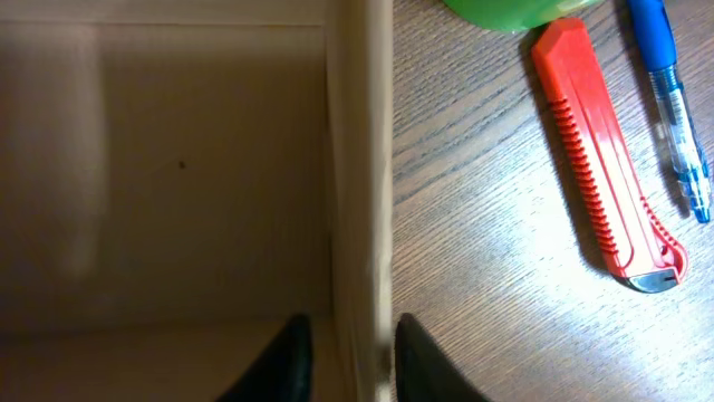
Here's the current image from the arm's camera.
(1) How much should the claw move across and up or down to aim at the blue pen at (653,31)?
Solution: 5.3 in right, 2.8 in up
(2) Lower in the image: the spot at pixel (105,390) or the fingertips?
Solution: the spot at pixel (105,390)
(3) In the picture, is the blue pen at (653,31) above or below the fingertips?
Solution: above
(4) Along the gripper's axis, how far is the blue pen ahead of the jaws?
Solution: 4.3 in
